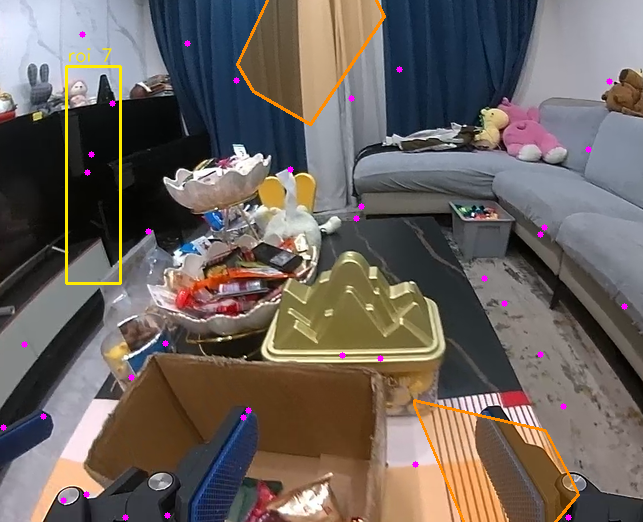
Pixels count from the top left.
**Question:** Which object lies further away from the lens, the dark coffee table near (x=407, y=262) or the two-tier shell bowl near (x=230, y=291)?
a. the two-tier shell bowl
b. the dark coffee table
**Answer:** b.

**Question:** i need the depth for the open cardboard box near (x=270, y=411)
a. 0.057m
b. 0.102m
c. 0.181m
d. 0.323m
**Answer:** d.

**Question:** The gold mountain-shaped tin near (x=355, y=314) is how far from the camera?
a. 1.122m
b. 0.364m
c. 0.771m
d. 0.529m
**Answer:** b.

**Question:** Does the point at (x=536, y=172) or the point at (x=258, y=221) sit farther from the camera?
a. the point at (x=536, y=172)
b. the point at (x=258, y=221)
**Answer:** a.

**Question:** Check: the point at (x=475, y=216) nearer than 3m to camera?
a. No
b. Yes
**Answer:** b.

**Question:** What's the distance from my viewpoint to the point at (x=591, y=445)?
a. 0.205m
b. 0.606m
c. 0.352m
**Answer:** b.

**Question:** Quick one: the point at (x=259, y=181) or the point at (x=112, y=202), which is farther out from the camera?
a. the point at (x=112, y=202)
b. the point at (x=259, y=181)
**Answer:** a.

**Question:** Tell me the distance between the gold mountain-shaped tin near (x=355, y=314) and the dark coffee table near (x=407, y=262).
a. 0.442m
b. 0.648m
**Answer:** a.

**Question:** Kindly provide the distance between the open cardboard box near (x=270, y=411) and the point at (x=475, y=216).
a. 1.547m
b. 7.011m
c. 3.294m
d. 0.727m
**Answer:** a.

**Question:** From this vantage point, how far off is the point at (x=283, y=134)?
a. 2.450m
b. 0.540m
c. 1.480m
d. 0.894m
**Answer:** a.

